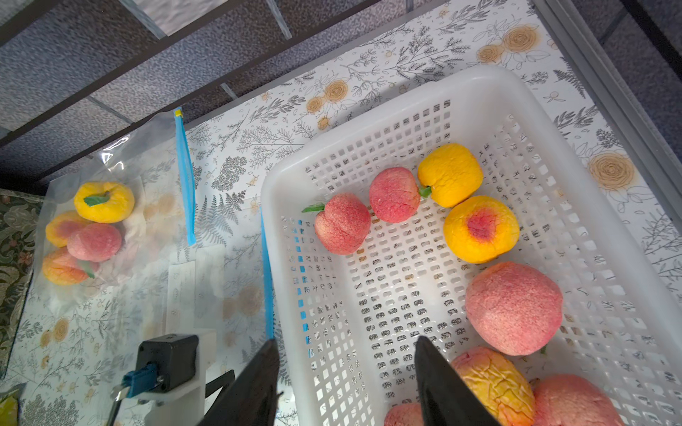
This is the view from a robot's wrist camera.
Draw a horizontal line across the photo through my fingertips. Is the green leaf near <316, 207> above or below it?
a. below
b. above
b. above
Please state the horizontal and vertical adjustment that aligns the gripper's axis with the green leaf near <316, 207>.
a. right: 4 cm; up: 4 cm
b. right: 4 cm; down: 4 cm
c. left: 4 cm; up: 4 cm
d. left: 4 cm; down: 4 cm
d. left: 4 cm; down: 4 cm
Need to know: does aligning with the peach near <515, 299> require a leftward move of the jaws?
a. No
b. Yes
a. No
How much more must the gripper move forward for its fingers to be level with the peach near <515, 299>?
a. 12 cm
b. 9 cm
b. 9 cm
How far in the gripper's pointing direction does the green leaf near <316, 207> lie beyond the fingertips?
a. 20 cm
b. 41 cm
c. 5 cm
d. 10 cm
a. 20 cm
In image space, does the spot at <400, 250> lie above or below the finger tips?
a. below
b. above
b. above
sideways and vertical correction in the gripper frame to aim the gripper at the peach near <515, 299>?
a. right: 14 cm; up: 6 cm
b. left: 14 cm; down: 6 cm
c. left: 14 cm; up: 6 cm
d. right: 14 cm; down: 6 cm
d. right: 14 cm; down: 6 cm
